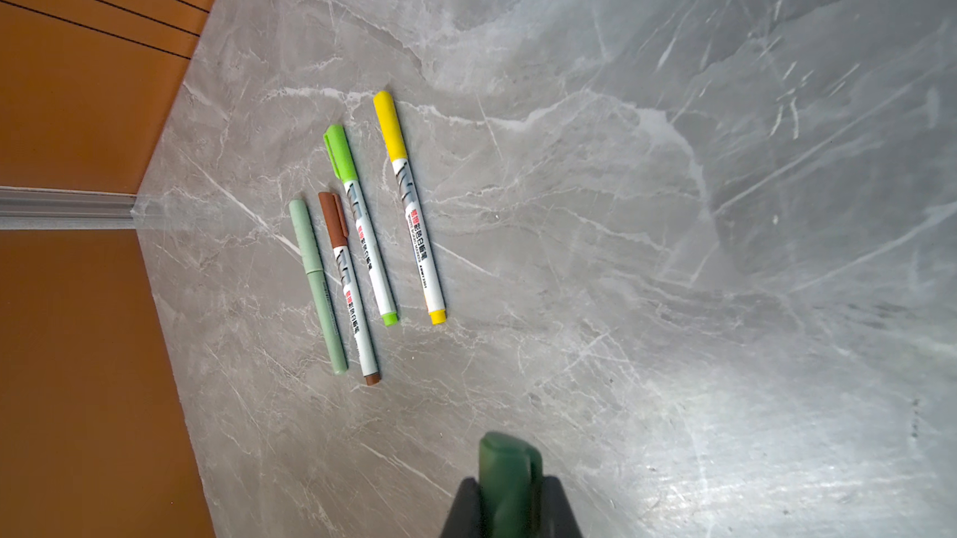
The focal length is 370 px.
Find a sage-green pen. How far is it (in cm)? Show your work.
Pixel: (297, 207)
Edges: (295, 199), (340, 374)
Size in pixels = sqrt((340 - 295)**2 + (374 - 199)**2) = 181 px
Physical size ~ 14.0 cm
Distance from the camera = focal length * physical size / size in pixels = 370 * 14.0 / 181 = 28.6 cm
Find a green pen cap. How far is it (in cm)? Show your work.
Pixel: (337, 148)
Edges: (331, 125), (347, 181)
Size in pixels = sqrt((347 - 331)**2 + (181 - 125)**2) = 58 px
Physical size ~ 4.0 cm
Distance from the camera = focal length * physical size / size in pixels = 370 * 4.0 / 58 = 25.5 cm
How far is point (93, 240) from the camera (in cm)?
57.6
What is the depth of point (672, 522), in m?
0.17
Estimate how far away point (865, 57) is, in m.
0.12
